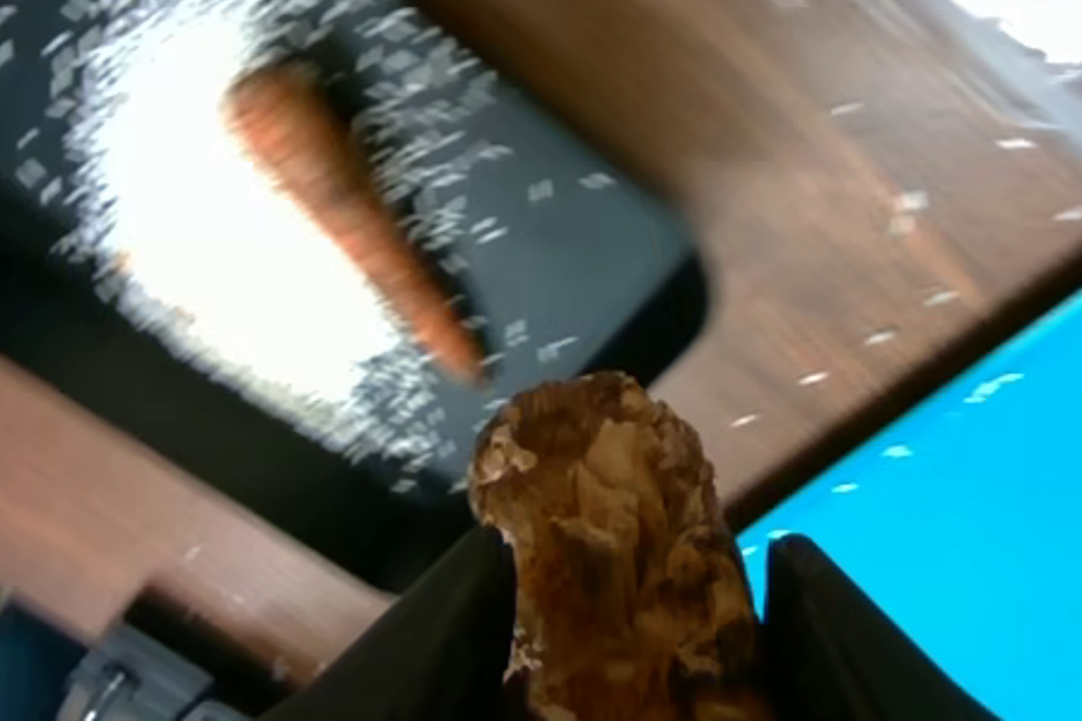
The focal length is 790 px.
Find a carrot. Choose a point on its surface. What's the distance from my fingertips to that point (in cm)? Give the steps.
Where the fingertips would meet: at (634, 567), depth: about 9.5 cm
Carrot: at (287, 129), depth: about 22.2 cm
Forward = object depth - fingertip depth = 22.2 - 9.5 = 12.7 cm
Right of the fingertips: about -10.0 cm
Down from the fingertips: about -8.0 cm
Distance = sqrt(forward^2 + right^2 + down^2) = sqrt(12.7^2 + (-10.0)^2 + (-8.0)^2) = 18.0 cm
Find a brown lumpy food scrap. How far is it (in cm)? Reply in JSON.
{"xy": [673, 591], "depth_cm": 8.1}
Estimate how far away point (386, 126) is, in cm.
24.6
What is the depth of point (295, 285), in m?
0.275
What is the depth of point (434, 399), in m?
0.292
